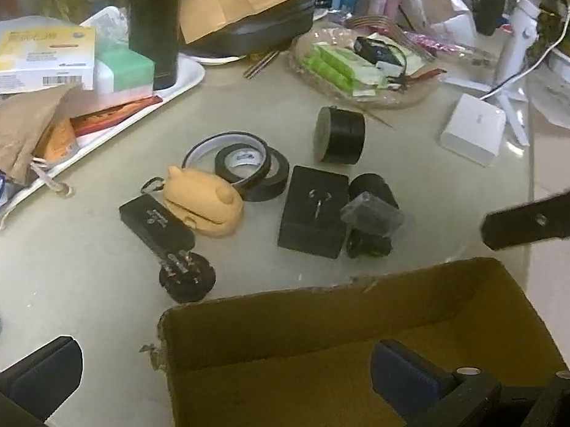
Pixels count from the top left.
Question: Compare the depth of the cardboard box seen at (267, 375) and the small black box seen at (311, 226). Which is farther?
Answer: small black box

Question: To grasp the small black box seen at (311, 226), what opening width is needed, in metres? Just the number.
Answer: 0.046

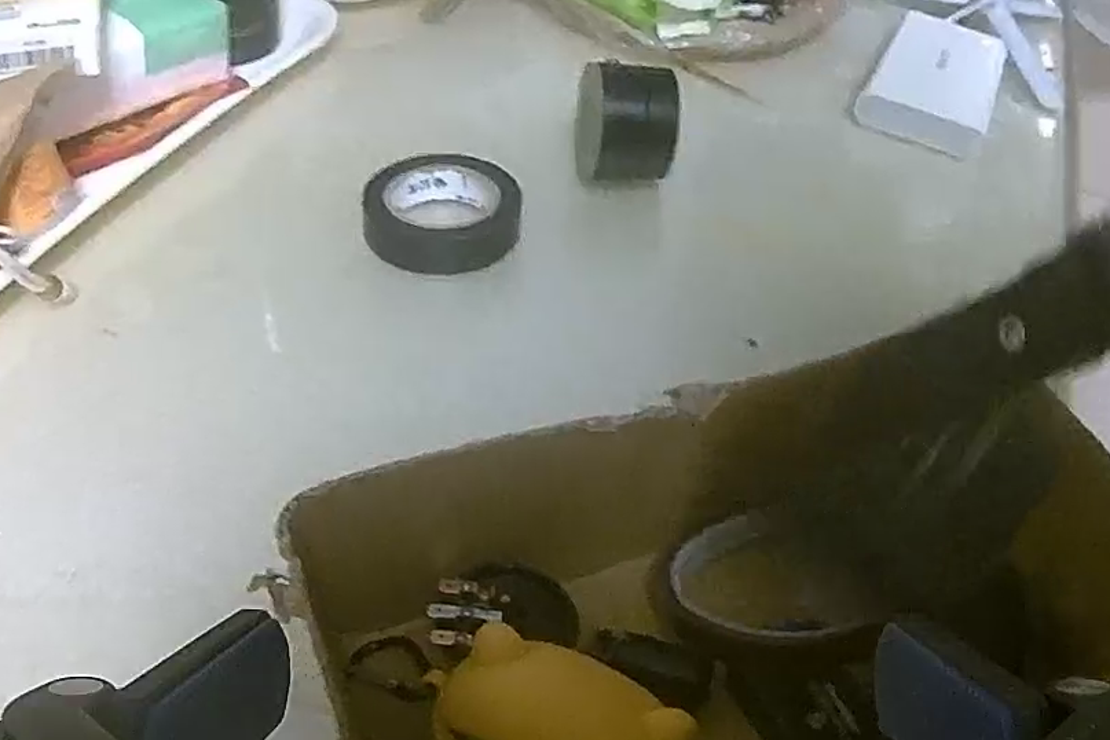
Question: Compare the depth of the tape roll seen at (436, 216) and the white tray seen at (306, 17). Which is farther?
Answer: white tray

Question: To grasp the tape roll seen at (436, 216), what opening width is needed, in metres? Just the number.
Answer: 0.070

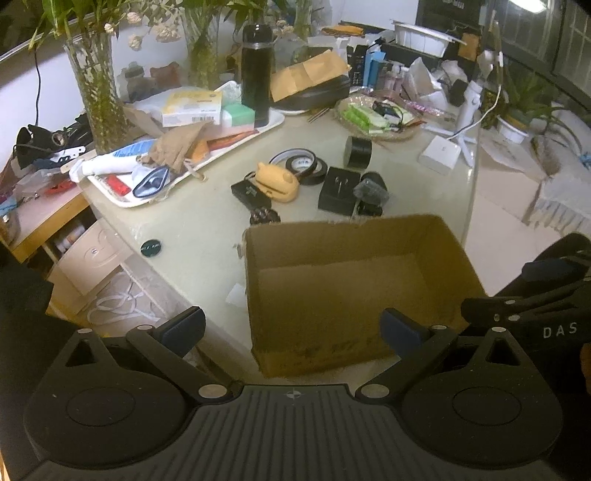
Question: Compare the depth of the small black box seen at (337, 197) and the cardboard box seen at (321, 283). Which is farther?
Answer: small black box

